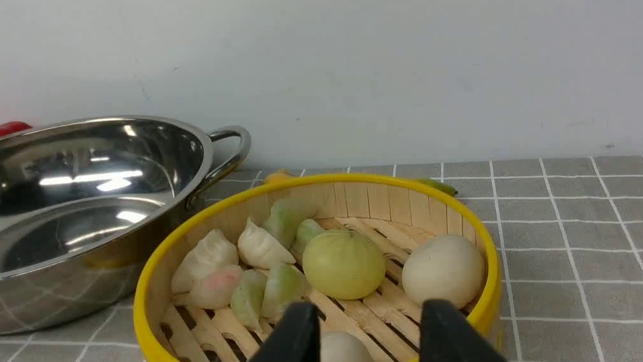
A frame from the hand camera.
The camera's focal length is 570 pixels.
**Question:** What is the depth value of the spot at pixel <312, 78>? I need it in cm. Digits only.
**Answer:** 57.5

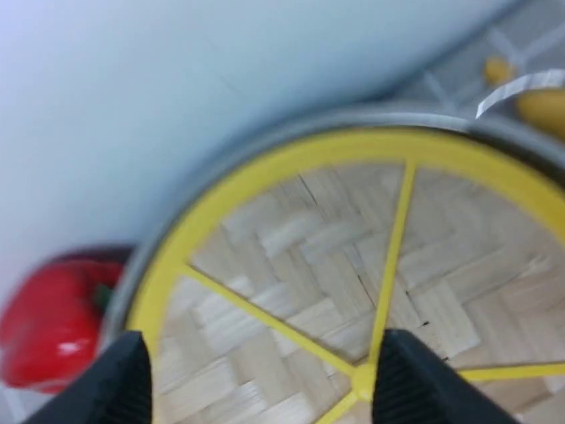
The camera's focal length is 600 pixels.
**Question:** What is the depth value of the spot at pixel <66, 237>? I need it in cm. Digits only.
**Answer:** 30.5

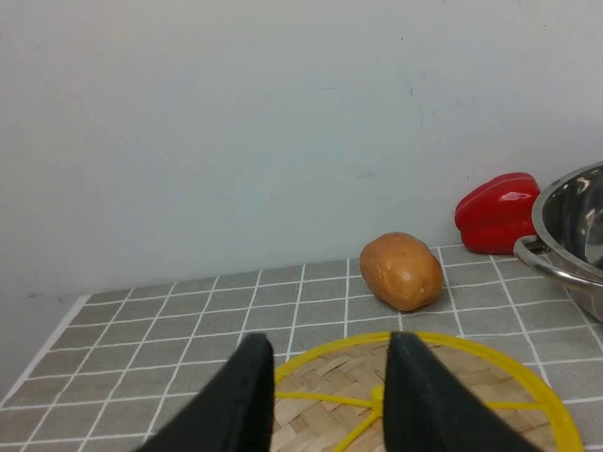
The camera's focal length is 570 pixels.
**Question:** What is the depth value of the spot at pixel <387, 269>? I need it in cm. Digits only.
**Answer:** 48.5

